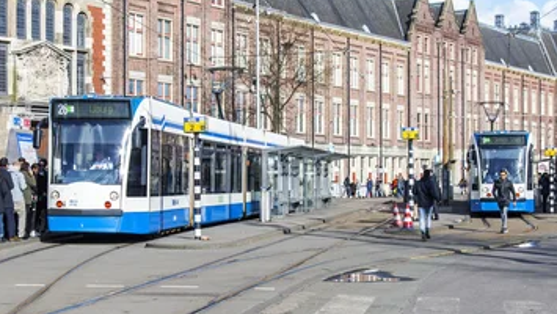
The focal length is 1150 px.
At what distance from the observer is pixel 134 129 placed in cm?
2476

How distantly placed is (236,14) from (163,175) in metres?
36.7

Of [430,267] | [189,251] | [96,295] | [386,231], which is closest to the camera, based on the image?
[96,295]

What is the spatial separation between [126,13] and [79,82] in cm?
895

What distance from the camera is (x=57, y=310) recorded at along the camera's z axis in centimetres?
1392

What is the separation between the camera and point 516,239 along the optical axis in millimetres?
28599

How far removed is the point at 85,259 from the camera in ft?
70.2

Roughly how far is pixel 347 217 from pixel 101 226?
17.1 metres

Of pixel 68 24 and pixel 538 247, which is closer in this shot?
pixel 538 247

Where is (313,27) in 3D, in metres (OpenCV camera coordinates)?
(2.05, -7.68, 68.07)

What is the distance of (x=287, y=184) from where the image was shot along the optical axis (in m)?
39.9

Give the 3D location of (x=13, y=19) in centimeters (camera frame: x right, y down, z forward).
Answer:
(-939, -486, 4051)

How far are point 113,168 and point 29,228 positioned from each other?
3.77 metres

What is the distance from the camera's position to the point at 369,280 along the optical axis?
17803 mm

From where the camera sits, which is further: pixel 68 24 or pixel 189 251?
pixel 68 24

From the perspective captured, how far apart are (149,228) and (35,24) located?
18.5 metres

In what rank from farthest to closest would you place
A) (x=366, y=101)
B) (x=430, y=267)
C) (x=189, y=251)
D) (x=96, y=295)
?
(x=366, y=101), (x=189, y=251), (x=430, y=267), (x=96, y=295)

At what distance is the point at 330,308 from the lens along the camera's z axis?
14119mm

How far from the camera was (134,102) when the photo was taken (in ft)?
81.6

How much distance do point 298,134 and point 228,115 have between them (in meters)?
10.5

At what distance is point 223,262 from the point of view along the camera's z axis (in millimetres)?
21075

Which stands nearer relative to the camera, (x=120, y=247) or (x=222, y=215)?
(x=120, y=247)

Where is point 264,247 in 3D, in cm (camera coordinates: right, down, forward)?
(-31, 199, 2551)
